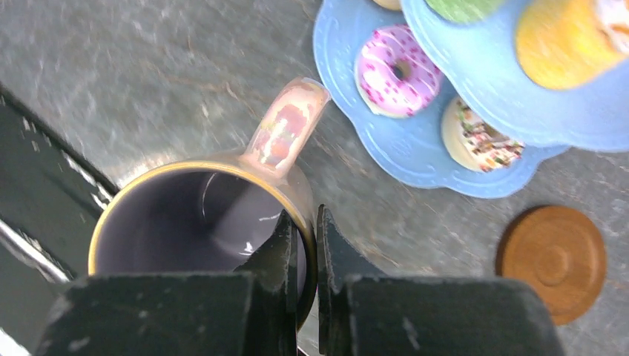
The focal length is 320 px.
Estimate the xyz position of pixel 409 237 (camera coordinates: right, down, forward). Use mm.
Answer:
(83, 50, 275)

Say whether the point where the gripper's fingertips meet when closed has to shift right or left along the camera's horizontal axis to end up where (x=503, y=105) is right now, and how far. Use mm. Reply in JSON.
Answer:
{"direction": "right", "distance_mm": 104}

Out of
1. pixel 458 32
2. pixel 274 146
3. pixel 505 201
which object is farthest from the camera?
pixel 505 201

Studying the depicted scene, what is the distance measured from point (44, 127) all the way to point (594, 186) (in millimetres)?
477

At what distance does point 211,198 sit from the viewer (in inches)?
7.07

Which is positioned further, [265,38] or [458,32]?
[265,38]

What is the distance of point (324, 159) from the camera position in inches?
10.33

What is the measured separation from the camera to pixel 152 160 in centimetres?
24.0

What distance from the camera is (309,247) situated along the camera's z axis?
0.318ft

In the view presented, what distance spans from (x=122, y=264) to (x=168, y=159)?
0.423 ft

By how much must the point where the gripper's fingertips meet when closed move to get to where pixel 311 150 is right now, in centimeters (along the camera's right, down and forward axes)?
(0.1, -4.0, 11.1)

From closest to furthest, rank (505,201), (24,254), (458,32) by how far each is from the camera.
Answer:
(458,32) → (24,254) → (505,201)

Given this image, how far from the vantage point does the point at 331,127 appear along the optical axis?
0.26 metres

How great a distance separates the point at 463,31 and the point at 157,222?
18.4 centimetres

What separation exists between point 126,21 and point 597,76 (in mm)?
313

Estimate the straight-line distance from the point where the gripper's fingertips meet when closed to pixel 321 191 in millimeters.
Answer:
113

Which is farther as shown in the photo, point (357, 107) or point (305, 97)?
point (357, 107)

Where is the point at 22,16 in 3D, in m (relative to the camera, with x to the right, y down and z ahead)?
(-0.205, -0.115, 0.225)

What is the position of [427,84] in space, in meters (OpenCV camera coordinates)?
(0.085, -0.070, 0.237)

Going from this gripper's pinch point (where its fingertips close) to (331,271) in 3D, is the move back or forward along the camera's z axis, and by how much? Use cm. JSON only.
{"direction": "back", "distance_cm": 7.2}

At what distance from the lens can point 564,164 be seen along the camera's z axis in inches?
11.90

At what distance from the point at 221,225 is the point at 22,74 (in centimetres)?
18.9

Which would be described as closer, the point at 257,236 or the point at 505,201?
the point at 257,236

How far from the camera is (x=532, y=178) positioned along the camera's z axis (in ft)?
0.97

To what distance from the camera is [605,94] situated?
181mm

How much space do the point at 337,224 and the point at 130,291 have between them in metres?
0.24

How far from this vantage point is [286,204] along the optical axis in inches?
4.30
